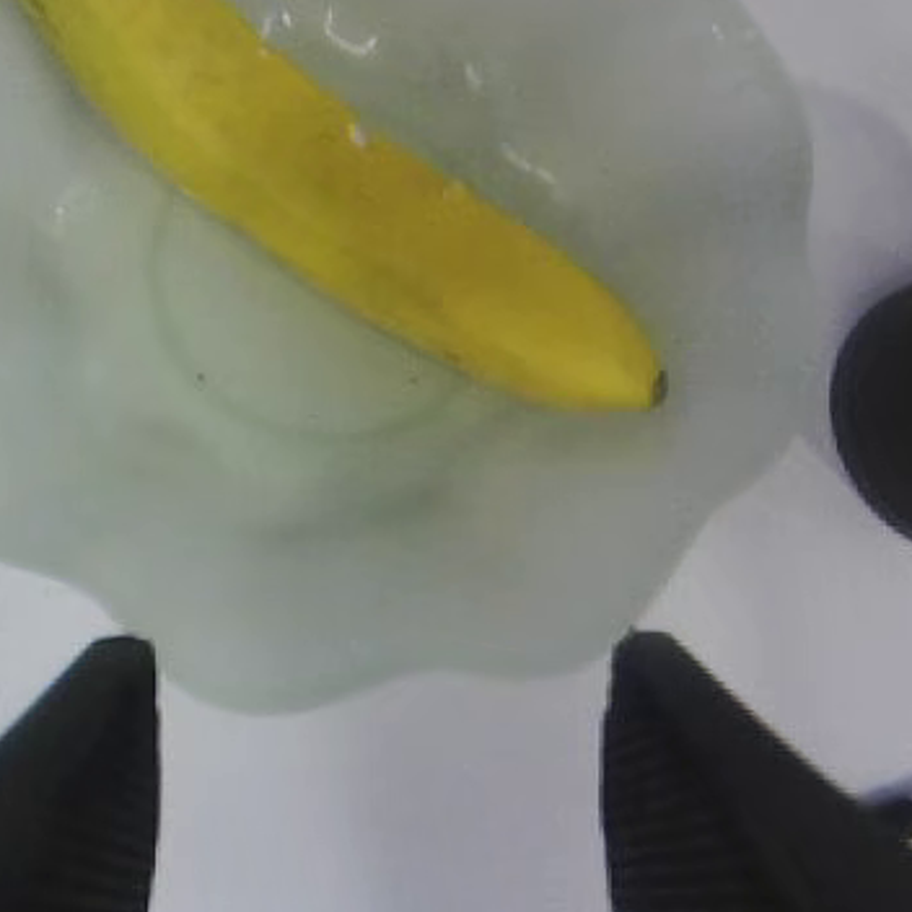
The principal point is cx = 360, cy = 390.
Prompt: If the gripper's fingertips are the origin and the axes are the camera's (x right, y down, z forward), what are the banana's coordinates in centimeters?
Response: (-1.4, -8.2, 17.8)

